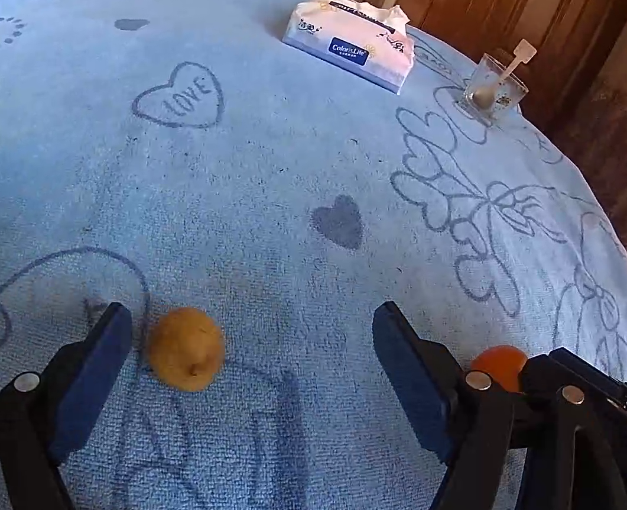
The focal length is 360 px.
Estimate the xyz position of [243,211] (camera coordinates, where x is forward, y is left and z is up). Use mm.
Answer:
(176, 34, 21)

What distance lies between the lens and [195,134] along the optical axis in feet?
0.637

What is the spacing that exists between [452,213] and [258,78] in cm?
17.8

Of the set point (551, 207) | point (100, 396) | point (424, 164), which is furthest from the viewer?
point (551, 207)

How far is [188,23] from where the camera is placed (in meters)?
0.272

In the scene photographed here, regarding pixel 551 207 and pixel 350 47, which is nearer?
pixel 350 47

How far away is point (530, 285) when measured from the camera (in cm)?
24.1

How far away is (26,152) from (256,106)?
5.99 inches

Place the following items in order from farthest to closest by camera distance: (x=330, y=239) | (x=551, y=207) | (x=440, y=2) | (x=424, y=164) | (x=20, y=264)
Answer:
(x=440, y=2), (x=551, y=207), (x=424, y=164), (x=330, y=239), (x=20, y=264)

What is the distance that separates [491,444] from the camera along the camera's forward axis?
2.40 inches

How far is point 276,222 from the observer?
0.592ft

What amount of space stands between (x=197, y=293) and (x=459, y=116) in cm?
34.9

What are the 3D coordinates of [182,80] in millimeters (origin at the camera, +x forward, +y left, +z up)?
(219, 88, 121)

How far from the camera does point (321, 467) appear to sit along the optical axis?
118 mm

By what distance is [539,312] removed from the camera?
22.8 cm

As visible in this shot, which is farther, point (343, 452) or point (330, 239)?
point (330, 239)

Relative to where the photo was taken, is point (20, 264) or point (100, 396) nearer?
point (100, 396)

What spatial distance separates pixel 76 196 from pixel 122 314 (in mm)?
77

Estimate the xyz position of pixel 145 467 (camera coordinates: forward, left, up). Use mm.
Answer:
(94, 50, -71)

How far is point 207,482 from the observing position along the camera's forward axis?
3.93 inches

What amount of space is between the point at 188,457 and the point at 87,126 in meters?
0.174

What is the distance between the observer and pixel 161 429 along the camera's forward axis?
104mm
